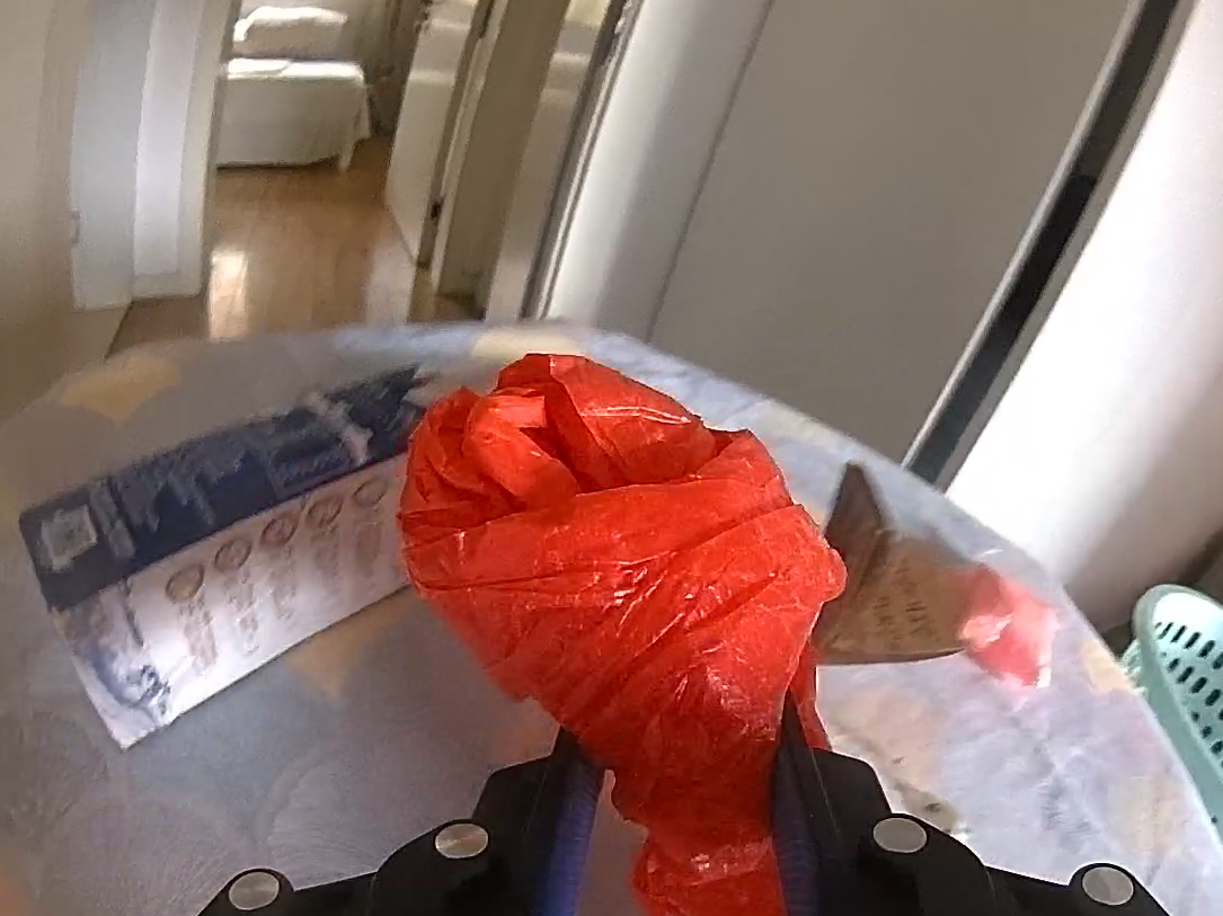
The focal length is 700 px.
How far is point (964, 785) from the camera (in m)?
0.219
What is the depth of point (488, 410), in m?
0.108
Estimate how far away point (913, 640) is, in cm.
20.4
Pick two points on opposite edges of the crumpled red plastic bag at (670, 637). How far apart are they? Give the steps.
Real size ≈ 5.1 cm
Edge pixels: (554, 719), (820, 532)
Size in pixels = sqrt((820 - 554)^2 + (719 - 532)^2) = 325 px
